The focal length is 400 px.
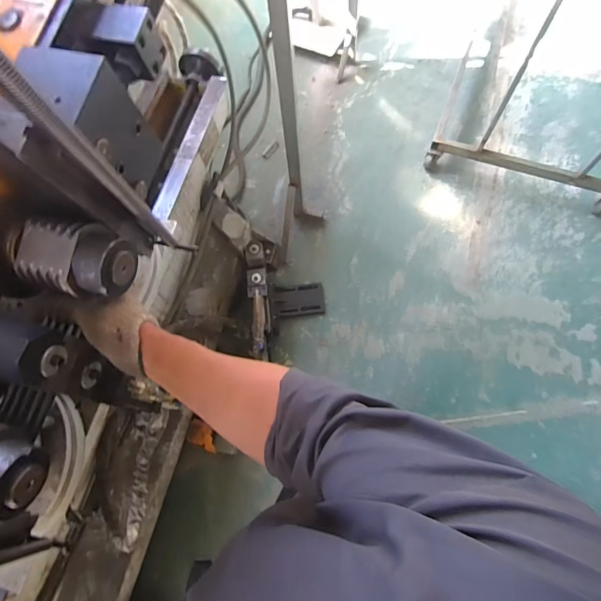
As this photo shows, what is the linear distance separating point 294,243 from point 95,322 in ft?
4.14

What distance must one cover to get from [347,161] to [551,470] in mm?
1461

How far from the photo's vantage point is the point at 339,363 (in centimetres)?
155.3

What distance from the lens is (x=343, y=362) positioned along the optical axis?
155.2 cm

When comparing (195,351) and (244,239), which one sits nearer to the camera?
(195,351)

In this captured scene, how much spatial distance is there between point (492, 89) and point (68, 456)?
224.6cm

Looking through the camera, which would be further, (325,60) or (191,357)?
(325,60)

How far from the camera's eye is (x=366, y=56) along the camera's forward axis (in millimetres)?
2066

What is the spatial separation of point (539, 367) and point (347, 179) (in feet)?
3.65

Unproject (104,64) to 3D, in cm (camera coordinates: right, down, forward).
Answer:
(-19.3, -23.4, 39.6)

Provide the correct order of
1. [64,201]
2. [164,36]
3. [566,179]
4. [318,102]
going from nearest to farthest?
1. [64,201]
2. [164,36]
3. [566,179]
4. [318,102]

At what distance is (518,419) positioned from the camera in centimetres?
143.7

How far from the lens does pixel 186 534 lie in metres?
1.39

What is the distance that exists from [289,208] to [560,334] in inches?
45.40

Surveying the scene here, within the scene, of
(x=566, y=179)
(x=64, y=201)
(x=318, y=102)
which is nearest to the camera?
(x=64, y=201)

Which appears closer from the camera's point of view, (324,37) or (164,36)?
(164,36)

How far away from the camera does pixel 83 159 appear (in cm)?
36.9

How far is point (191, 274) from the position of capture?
135.4cm

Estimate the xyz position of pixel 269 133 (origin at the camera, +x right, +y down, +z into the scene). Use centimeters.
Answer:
(-14.2, -77.3, 185.7)

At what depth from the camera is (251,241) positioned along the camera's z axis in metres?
1.52

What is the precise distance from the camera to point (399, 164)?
185.8 centimetres

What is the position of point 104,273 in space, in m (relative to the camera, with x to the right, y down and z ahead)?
(-0.210, -0.029, 0.428)

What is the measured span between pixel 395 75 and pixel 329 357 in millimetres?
1498
